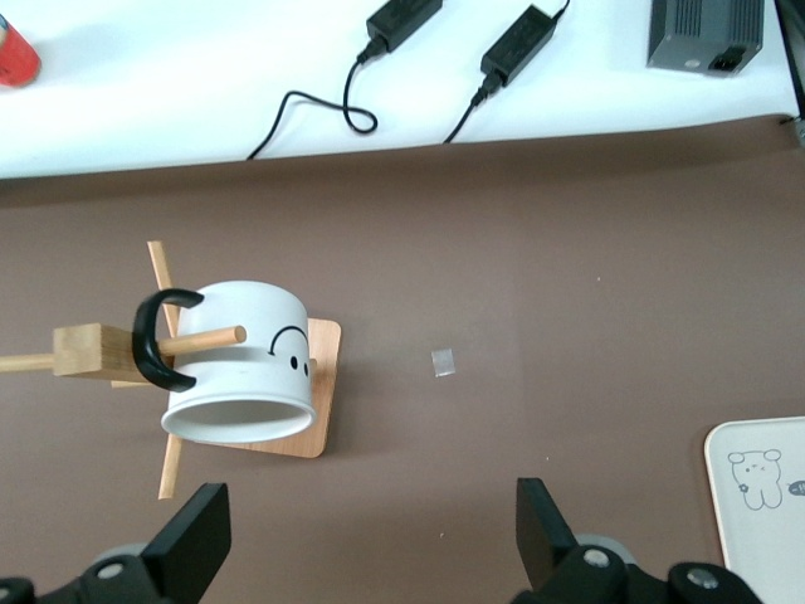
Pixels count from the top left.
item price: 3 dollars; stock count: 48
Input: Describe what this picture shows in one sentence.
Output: A white mug with a black handle hangs on a wooden rack on a brown surface, with a white tray to the right, black robot parts along the bottom edge, and cables and power adapters on a white surface at the top.
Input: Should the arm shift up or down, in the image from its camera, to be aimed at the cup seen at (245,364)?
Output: Shift up.
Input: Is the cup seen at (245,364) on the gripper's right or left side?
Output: Easy: left.
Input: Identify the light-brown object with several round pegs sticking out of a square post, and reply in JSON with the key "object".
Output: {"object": "wooden mug rack"}
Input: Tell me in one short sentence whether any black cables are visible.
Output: Yes, there are black cables in view.
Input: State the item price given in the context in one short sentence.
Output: The item price is 3 dollars.
